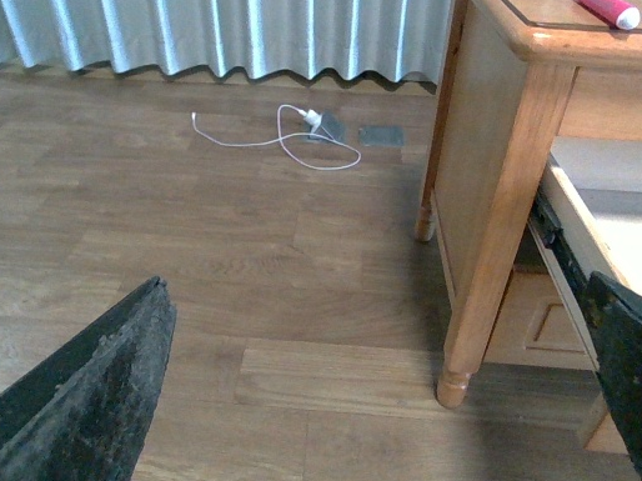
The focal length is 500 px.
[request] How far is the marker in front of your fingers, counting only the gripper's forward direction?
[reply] Something like 12.4 inches.
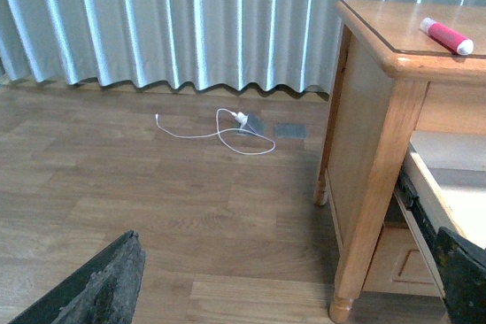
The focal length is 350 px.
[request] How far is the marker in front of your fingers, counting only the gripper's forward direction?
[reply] Something like 11.9 inches.
